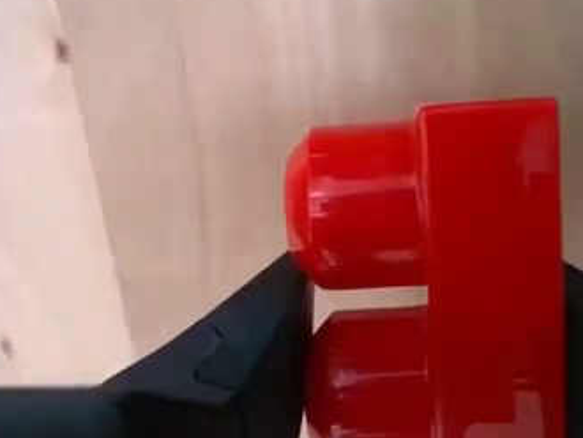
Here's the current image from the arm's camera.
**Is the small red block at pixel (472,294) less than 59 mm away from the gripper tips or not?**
Yes

